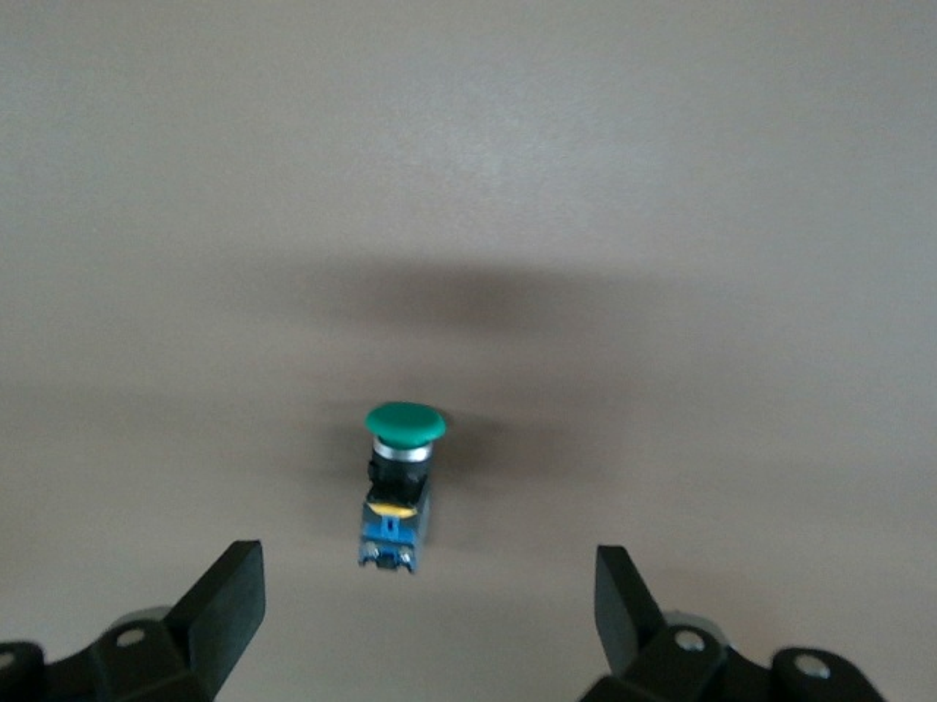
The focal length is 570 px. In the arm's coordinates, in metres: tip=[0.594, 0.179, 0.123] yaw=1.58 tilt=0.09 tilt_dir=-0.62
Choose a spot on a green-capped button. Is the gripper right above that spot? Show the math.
Green-capped button: pixel (404, 424)
Going straight down, the gripper lands at: (462, 421)
Offset right in the picture ≈ -0.026 m
Offset up in the picture ≈ 0.006 m
Picture right, in the arm's axes = (cos(yaw), sin(yaw)) = (cos(1.58), sin(1.58)) = (-0.009, 1.000)
Picture up, in the arm's axes = (-sin(yaw), cos(yaw)) = (-1.000, -0.009)
Move = offset right × picture right + offset up × picture up = -0.026 × (-0.009, 1.000) + 0.006 × (-1.000, -0.009) = (-0.006, -0.026) m
Goal = tip + move = (0.594, 0.179) + (-0.006, -0.026) = (0.588, 0.153) m
Distance to move = √((-0.006)² + (-0.026)²) = 0.027 m
Lined up (within 0.02 m)? 0.027 ≥ 0.02, so no
